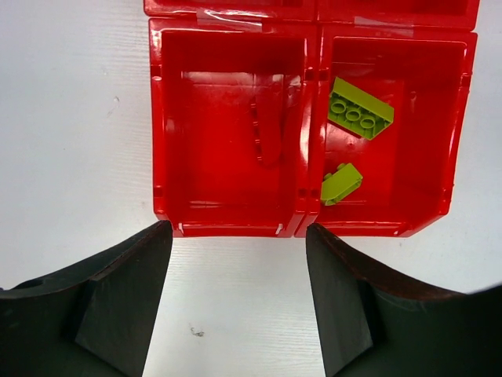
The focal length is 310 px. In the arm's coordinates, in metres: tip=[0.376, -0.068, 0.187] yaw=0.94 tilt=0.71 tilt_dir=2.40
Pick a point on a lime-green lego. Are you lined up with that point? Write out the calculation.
Lime-green lego: at (356, 110)
Spot straight below the gripper: (227, 181)
Offset right in the image: about 0.119 m
Offset up in the image: about 0.069 m
Image right, in the arm's axes = (cos(yaw), sin(yaw)) = (cos(0.94), sin(0.94)) = (0.590, 0.808)
Image up, in the arm's axes = (-sin(yaw), cos(yaw)) = (-0.808, 0.590)
Move = offset right * image right + offset up * image up = 0.119 * (0.590, 0.808) + 0.069 * (-0.808, 0.590) = (0.014, 0.137) m
New position = tip + move = (0.376, -0.068) + (0.014, 0.137) = (0.390, 0.069) m
Length of the move = sqrt(0.014^2 + 0.137^2) = 0.138 m
Lined up (within 0.02 m)? 0.138 >= 0.02, so no
